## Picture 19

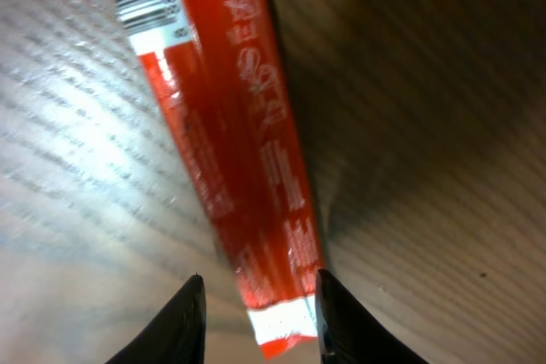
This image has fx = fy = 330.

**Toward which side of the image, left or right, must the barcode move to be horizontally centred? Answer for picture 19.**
right

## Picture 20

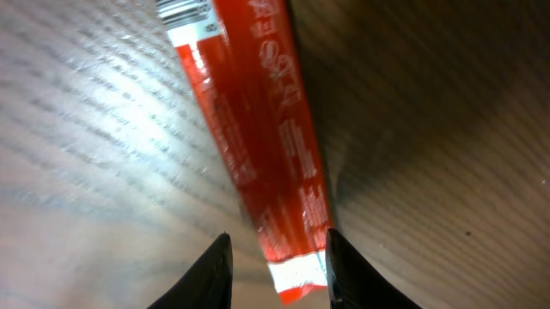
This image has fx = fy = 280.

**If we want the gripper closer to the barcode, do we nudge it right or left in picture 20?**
left

